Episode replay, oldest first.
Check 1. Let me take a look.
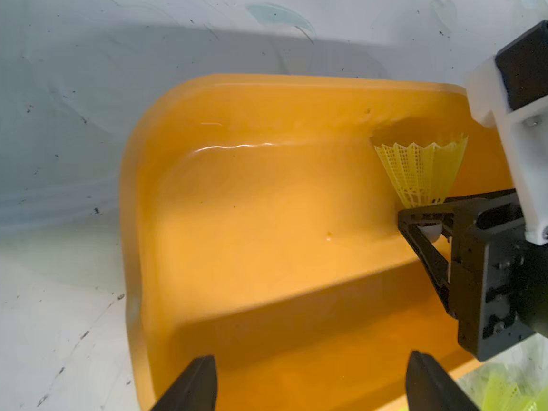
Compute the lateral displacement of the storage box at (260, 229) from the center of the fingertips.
3.3 cm left, approximately.

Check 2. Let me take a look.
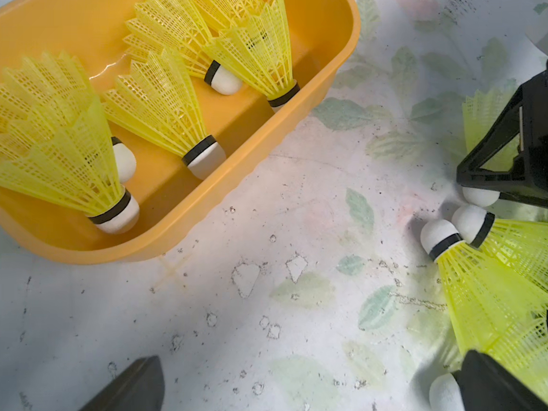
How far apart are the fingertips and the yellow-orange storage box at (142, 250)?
10.6 cm away.

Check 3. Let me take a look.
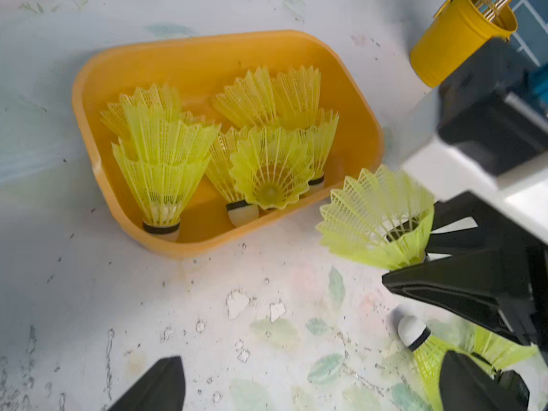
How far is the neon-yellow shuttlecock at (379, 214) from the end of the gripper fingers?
I estimate 11.1 cm.

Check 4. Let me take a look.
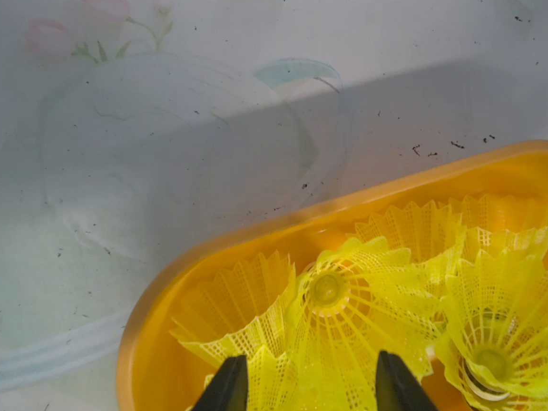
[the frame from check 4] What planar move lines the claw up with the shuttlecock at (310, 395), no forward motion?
0.0 cm left and 5.5 cm down, then it's aligned.

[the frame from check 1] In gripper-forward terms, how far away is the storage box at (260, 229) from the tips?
10.8 cm.

